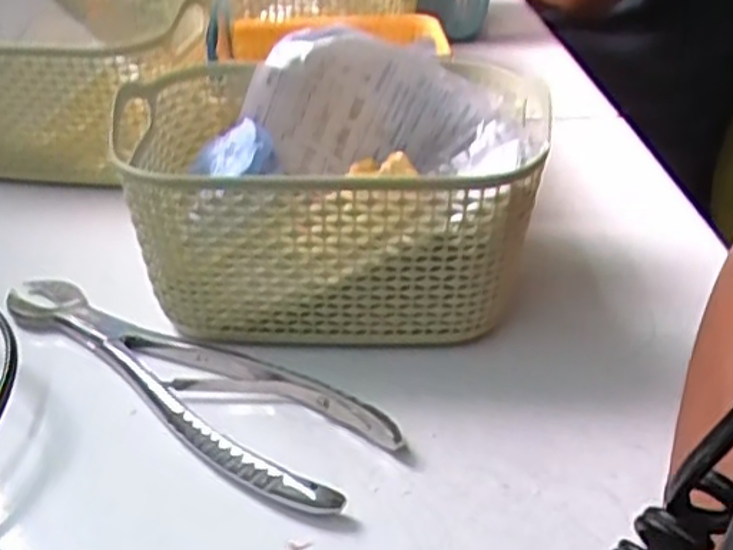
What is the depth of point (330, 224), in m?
0.32
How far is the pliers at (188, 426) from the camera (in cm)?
33.6
